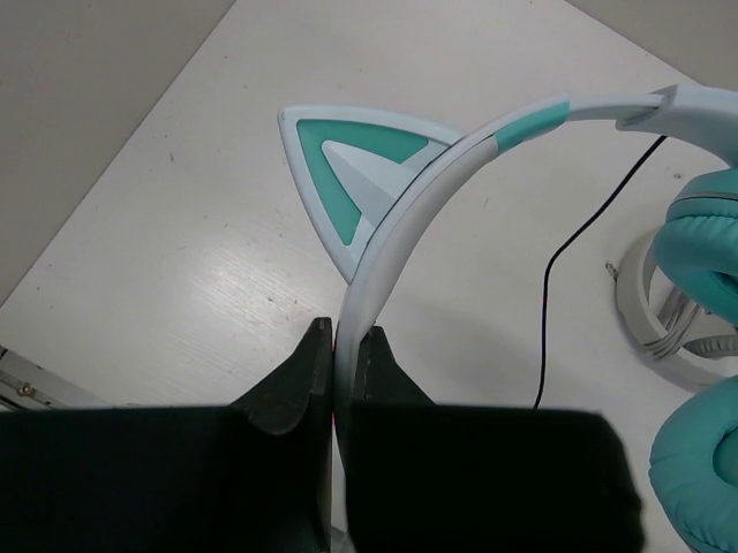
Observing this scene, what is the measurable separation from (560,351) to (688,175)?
0.30 meters

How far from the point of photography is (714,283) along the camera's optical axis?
0.15 meters

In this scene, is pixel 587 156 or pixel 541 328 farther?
pixel 587 156

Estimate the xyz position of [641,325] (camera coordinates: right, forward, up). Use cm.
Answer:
(29.2, 48.1, -4.8)

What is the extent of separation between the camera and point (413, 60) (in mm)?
541

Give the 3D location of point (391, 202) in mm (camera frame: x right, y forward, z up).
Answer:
(6, 128, 22)

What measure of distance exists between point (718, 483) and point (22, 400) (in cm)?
52.6

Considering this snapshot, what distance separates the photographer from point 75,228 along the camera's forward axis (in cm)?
44.5

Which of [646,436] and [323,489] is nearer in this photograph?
[323,489]

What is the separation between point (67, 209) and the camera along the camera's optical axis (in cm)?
43.8

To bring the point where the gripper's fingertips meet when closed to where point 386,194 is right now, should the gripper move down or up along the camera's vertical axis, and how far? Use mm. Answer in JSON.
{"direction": "up", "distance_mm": 41}

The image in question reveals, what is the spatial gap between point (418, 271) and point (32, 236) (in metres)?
0.37

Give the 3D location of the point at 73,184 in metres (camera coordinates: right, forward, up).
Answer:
(-0.283, 0.428, 0.092)

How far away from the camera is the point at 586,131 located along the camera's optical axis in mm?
560

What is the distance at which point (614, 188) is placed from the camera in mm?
552

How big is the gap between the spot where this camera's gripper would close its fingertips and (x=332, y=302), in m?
0.32

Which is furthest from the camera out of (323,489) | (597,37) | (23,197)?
(597,37)

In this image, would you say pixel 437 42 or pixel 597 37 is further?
pixel 597 37

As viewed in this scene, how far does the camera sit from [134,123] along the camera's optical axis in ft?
1.53

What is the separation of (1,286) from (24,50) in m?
0.22

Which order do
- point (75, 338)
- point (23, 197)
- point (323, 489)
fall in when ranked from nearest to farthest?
point (323, 489), point (23, 197), point (75, 338)

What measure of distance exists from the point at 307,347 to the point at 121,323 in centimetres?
39.0

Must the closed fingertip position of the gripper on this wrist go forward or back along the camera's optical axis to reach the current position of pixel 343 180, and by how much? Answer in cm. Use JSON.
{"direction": "back", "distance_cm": 2.1}

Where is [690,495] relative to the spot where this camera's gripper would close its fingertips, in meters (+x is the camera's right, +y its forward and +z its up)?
(0.115, 0.002, -0.056)

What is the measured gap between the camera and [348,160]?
12.8 centimetres

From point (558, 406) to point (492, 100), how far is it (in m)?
0.36

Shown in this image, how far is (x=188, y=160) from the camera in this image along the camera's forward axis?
0.47 m
